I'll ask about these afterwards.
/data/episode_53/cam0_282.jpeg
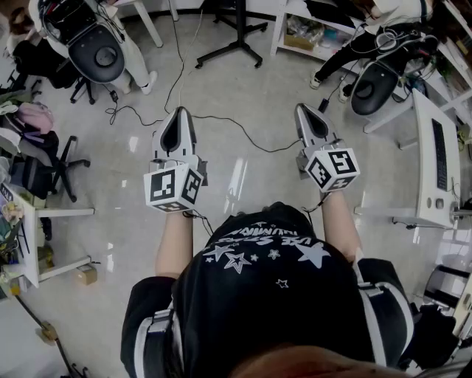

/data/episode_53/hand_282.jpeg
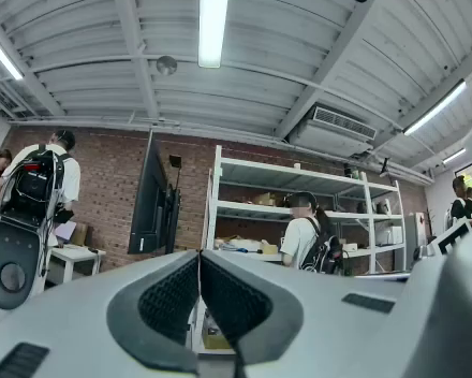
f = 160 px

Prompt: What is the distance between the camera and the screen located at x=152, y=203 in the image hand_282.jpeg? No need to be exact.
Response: 0.9m

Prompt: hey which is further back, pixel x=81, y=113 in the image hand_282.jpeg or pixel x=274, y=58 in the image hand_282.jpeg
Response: Pixel x=81, y=113 in the image hand_282.jpeg

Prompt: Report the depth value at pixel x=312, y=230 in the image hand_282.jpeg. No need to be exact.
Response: 1.1m

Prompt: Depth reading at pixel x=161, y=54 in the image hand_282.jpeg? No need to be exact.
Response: 1.3m

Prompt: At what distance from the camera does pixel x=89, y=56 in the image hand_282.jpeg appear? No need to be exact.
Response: 1.0m

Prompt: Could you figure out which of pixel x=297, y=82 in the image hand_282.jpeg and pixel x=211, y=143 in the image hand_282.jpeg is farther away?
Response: Pixel x=211, y=143 in the image hand_282.jpeg

